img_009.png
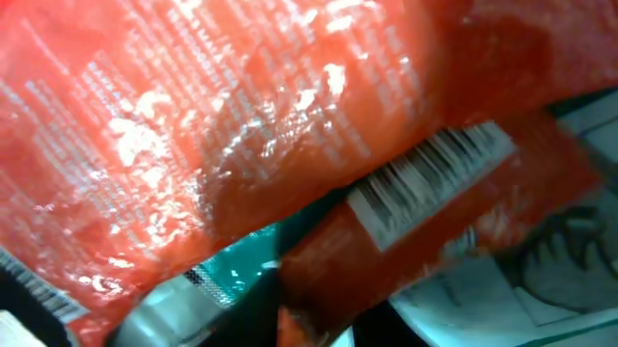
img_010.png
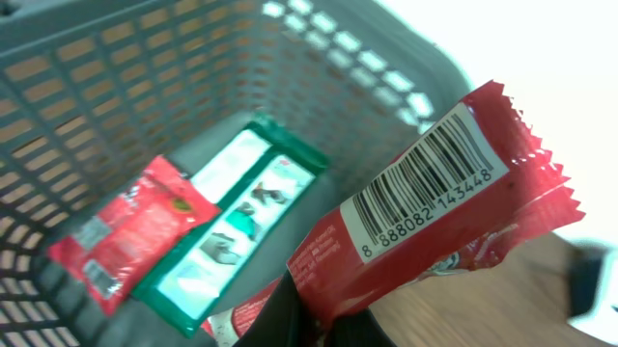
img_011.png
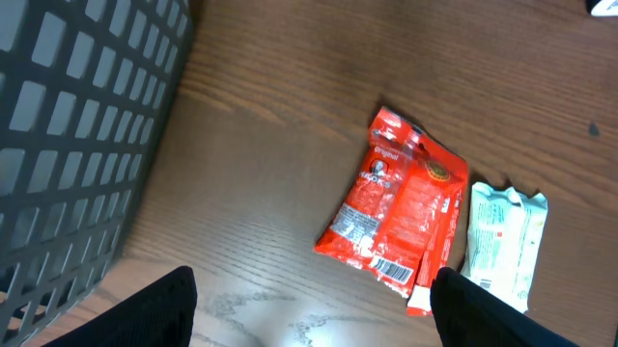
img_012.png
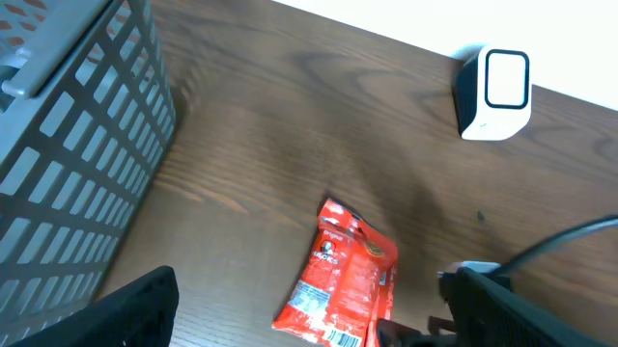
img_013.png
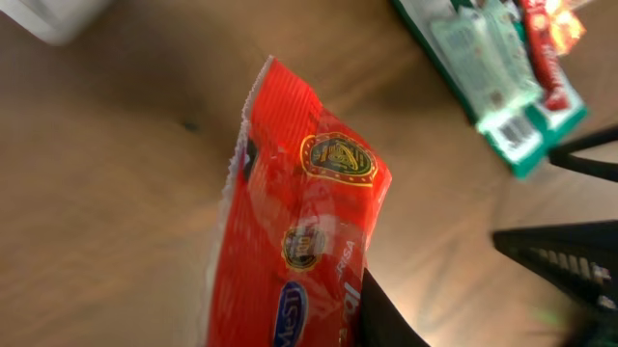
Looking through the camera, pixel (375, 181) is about 0.088 m away.
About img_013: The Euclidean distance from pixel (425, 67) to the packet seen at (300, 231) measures 0.330 m.
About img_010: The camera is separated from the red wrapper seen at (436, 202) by 0.067 m.
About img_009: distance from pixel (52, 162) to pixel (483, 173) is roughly 0.075 m
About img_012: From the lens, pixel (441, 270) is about 0.430 m away.
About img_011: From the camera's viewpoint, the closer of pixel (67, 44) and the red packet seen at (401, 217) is pixel (67, 44).
